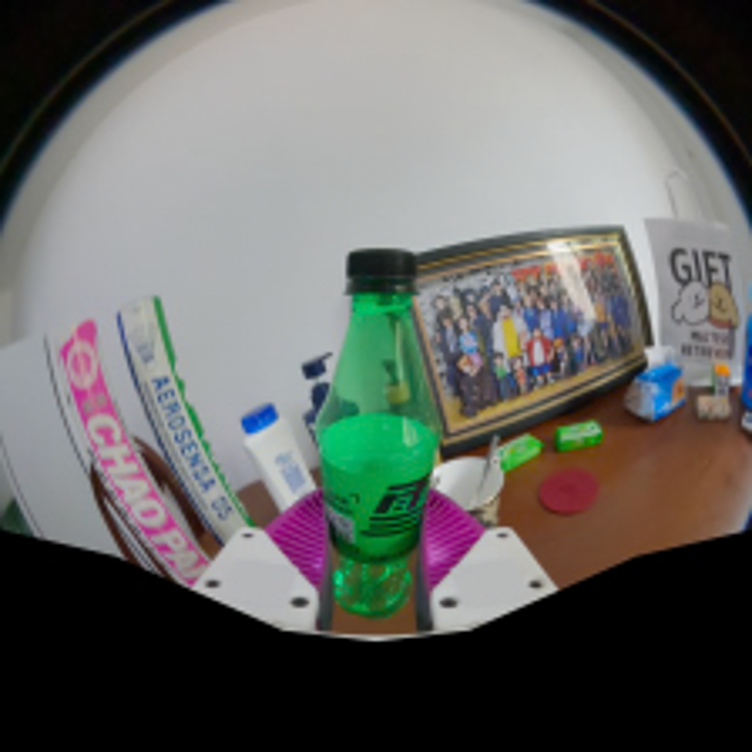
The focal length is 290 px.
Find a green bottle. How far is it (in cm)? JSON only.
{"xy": [377, 428], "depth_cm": 9.9}
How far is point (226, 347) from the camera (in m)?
0.542
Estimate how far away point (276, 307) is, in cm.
53.1
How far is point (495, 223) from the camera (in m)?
0.506
